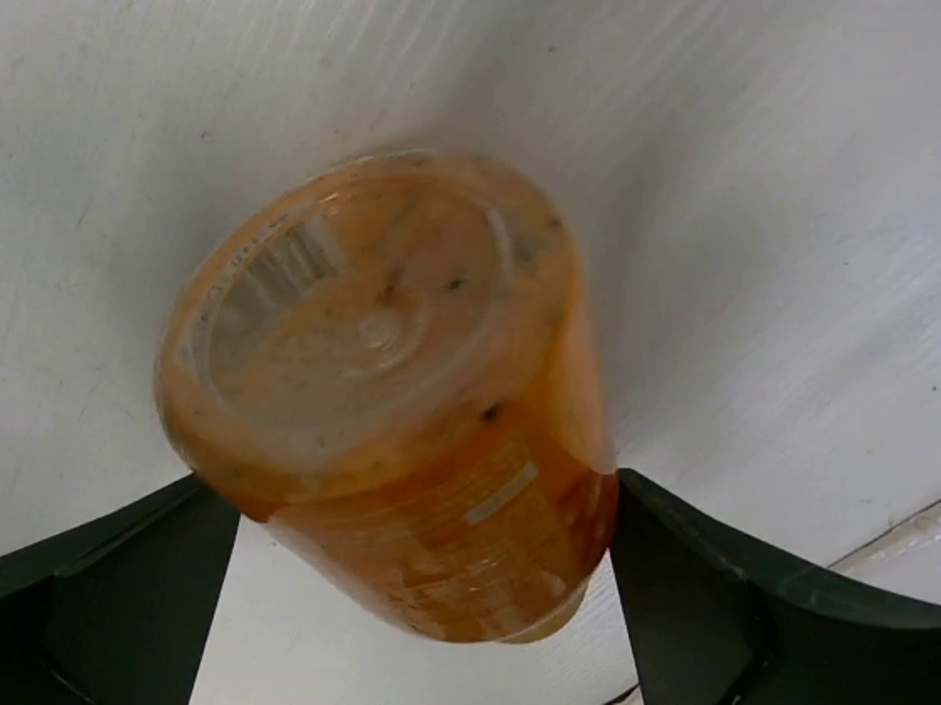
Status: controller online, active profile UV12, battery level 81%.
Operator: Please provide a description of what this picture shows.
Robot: A translucent container with orange-brown contents and dark specks is positioned between two dark gripper fingers above a pale, scuffed surface.
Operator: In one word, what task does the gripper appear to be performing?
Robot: Grasping
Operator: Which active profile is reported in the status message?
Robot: UV12
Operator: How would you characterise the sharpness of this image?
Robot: Somewhat soft and blurry
